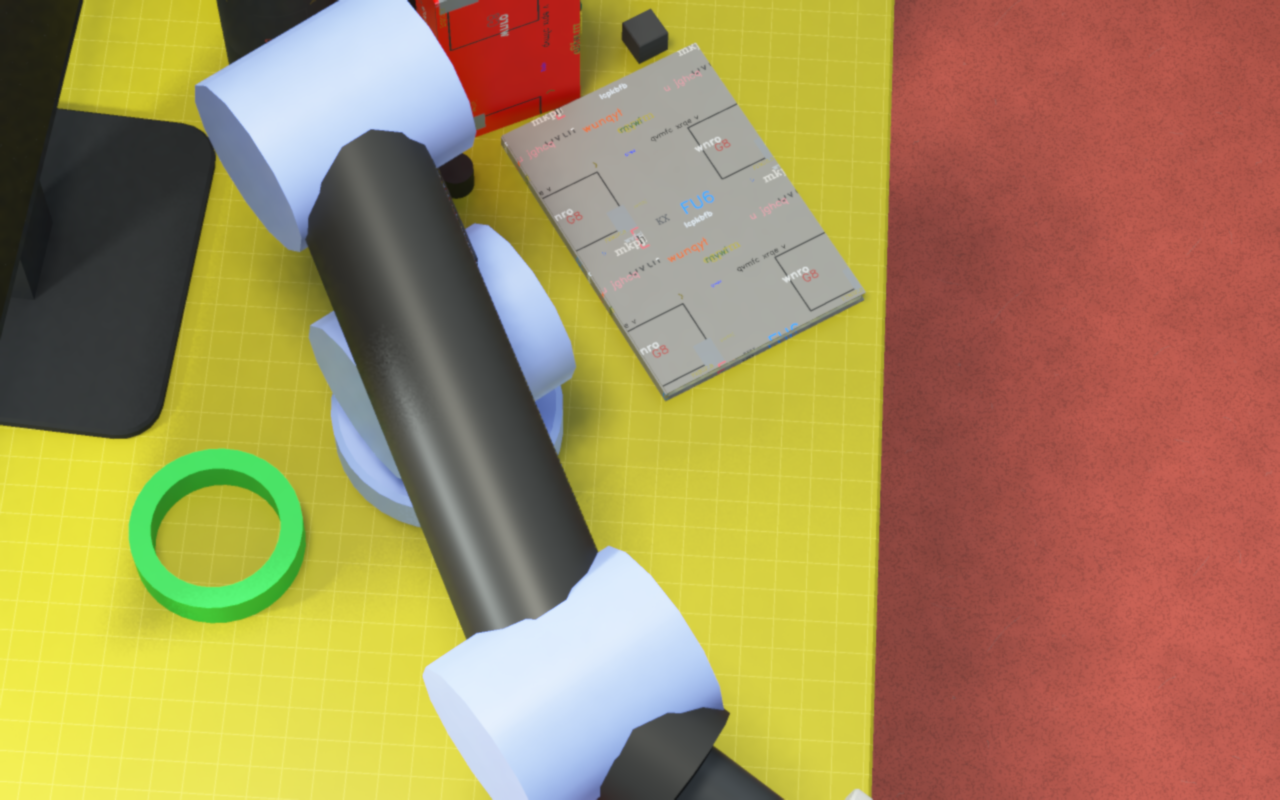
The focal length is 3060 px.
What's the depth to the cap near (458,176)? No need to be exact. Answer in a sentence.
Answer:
The picture puts the cap near (458,176) at a depth of 1.9 m.
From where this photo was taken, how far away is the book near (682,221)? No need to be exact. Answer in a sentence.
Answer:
The distance between the camera and the book near (682,221) comes out to 1.9 m.
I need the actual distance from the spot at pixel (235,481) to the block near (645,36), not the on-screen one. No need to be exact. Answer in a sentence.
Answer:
The spot at pixel (235,481) and the block near (645,36) are 0.4 m apart.
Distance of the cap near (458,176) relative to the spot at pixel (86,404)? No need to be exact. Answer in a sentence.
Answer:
The distance of the spot at pixel (86,404) from the cap near (458,176) is about 0.3 m.
